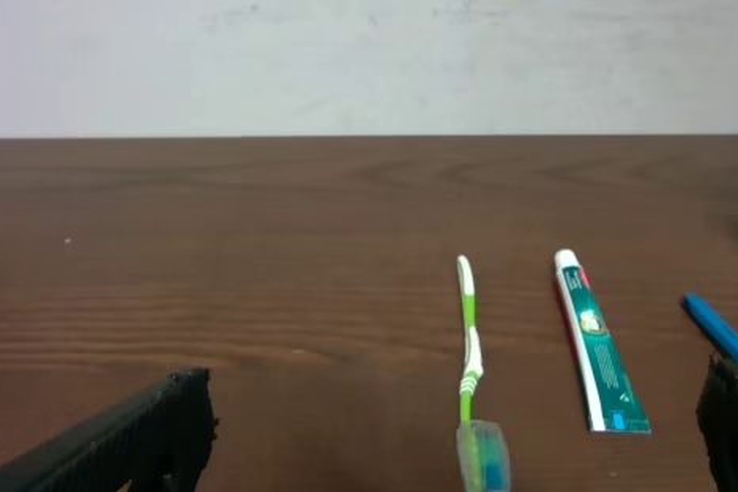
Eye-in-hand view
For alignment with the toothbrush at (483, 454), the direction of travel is right.
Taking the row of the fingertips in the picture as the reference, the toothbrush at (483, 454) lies below it.
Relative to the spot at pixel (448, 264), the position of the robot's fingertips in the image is lower.
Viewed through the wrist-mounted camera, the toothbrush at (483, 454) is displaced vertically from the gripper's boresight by 0.147 metres down.
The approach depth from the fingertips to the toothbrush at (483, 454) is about 0.102 metres.
